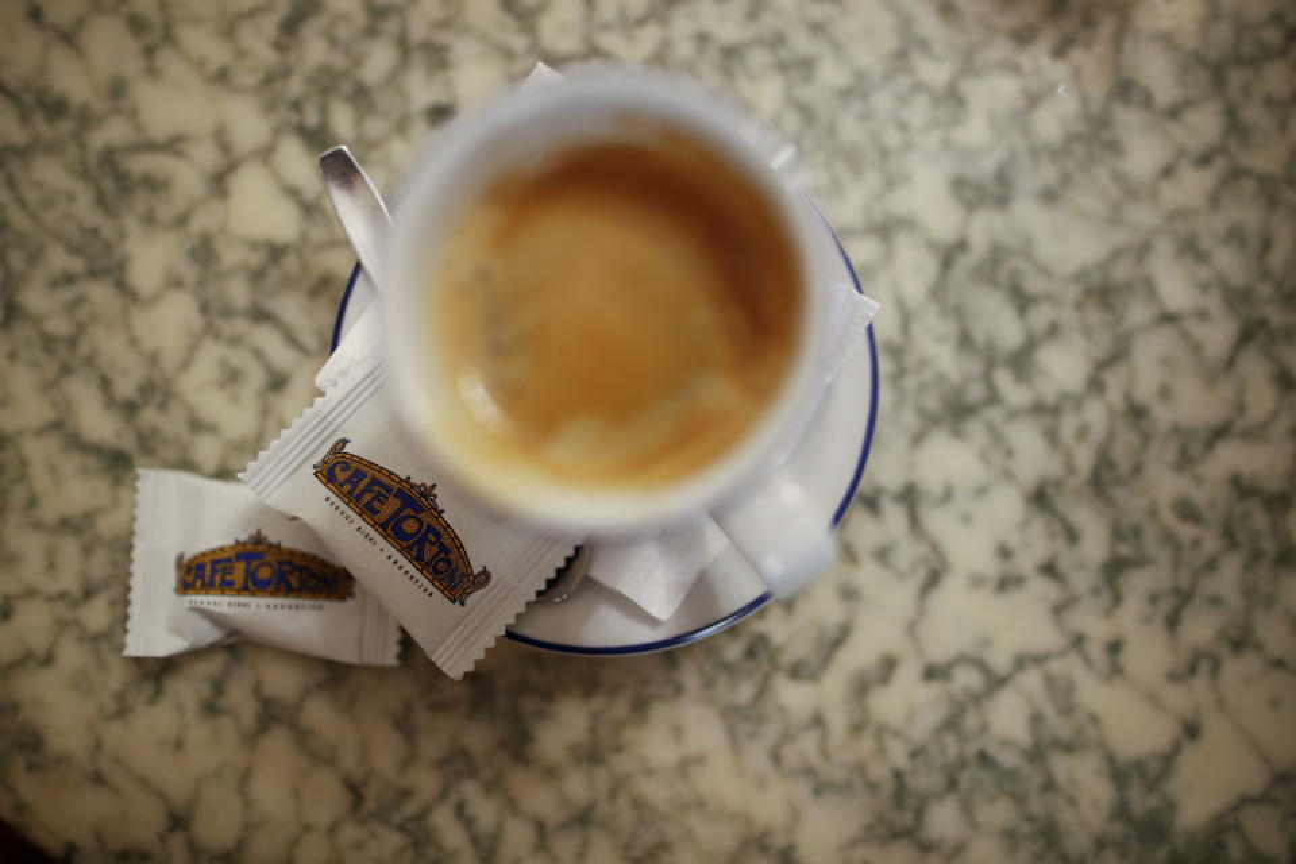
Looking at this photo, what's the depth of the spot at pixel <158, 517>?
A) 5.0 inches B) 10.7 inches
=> B)
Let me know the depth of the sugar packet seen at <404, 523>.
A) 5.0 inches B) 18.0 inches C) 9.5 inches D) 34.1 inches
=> C)
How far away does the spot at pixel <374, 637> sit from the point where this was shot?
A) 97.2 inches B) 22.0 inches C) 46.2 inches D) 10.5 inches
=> D)
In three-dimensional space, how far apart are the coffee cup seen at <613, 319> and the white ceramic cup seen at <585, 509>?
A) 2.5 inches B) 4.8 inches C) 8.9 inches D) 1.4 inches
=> D)
